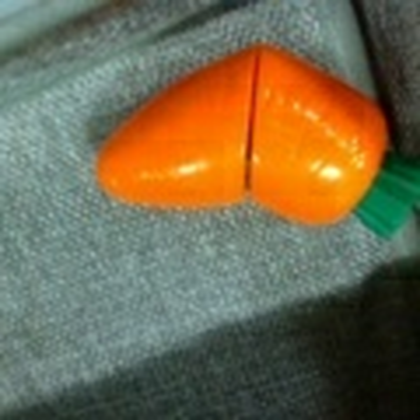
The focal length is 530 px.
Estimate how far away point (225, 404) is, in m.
0.17
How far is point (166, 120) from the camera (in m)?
0.12
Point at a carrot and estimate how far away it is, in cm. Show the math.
Location: (309, 145)
Edge pixels: (132, 116), (386, 147)
Apparent size = √((386 - 132)² + (147 - 116)²) = 256 px
Real size ≈ 5.8 cm
Depth = focal length × real size / apparent size = 530 × 5.8 / 256 = 12.0 cm
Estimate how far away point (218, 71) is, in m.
0.12
